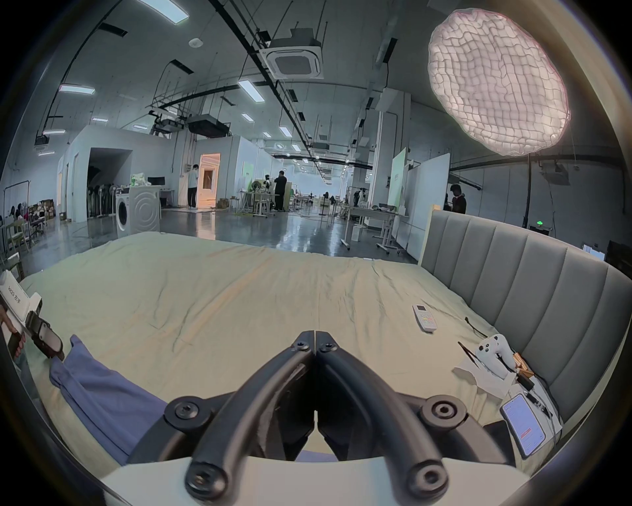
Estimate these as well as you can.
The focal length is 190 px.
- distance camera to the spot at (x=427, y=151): 599.2 centimetres
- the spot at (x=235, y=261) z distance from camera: 77.1 centimetres
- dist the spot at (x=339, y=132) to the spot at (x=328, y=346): 847.3 centimetres
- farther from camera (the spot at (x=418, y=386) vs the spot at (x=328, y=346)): The spot at (x=418, y=386)
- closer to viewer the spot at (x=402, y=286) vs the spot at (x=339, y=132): The spot at (x=402, y=286)
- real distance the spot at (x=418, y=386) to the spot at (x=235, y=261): 78.0 centimetres
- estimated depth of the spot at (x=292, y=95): 537.6 centimetres
